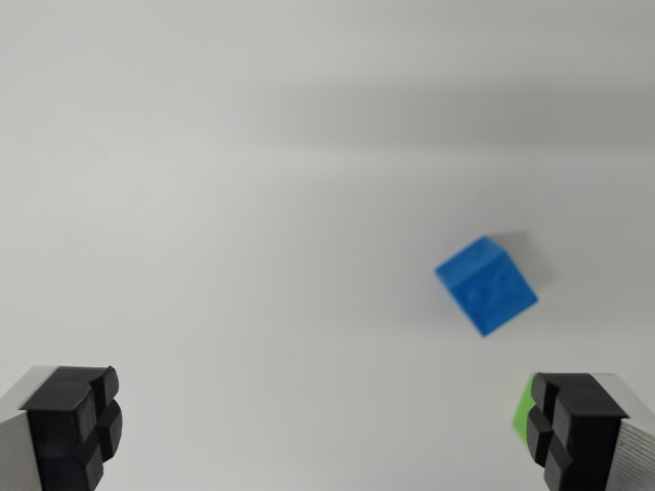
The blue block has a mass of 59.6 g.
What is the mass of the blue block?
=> 59.6 g
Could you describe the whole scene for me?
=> A blue block rests on a plain, pale surface with soft bands of shadow across it. Two black-tipped gripper fingers reach in from the lower corners. Something bright green is partly hidden behind the right-hand finger.
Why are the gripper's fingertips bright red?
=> They aren't red; they're black.
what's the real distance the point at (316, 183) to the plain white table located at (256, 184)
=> Approx. 52 mm
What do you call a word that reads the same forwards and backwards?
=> It is called a palindrome.
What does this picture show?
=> It shows a robot gripper's view of a pale surface with a blue block and a partly hidden green object on it.
